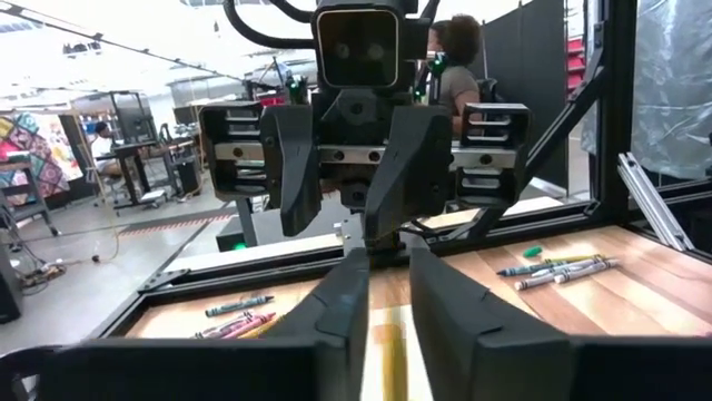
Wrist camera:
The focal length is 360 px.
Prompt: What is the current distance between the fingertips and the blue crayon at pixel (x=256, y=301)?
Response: roughly 43.3 cm

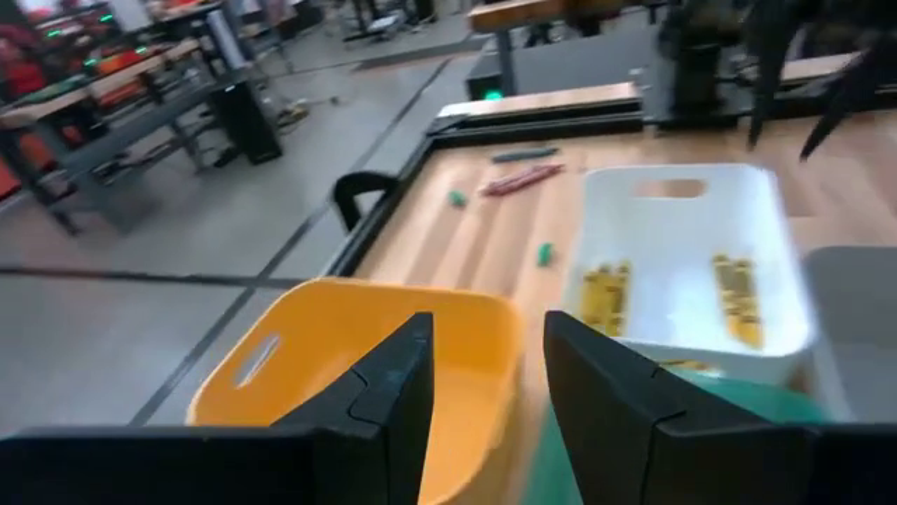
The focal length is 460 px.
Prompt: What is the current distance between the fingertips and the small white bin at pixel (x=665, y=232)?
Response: roughly 34.6 cm

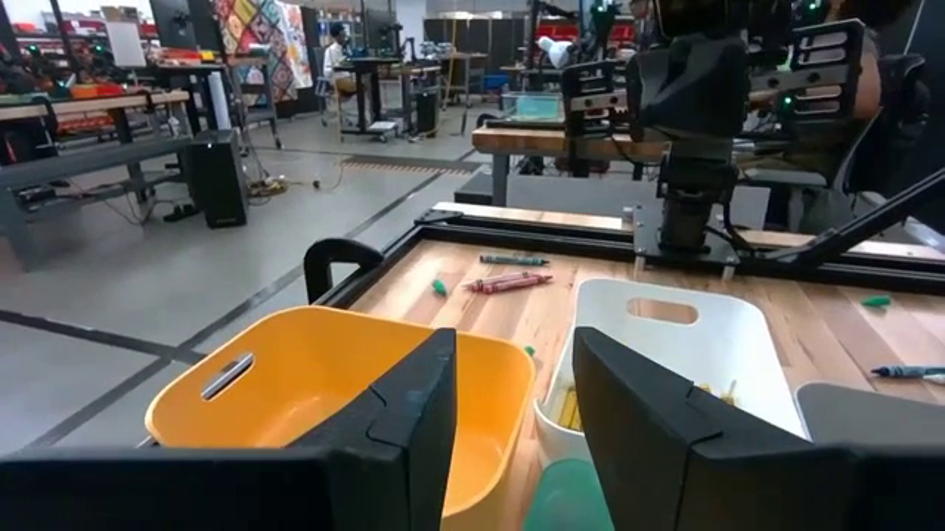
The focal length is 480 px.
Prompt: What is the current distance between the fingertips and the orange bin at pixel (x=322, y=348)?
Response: roughly 29.5 cm

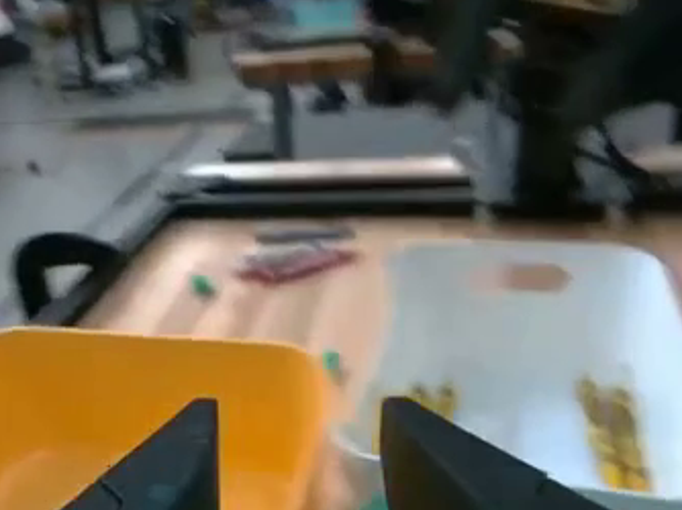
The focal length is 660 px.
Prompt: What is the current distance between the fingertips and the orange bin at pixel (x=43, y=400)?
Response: roughly 29.2 cm

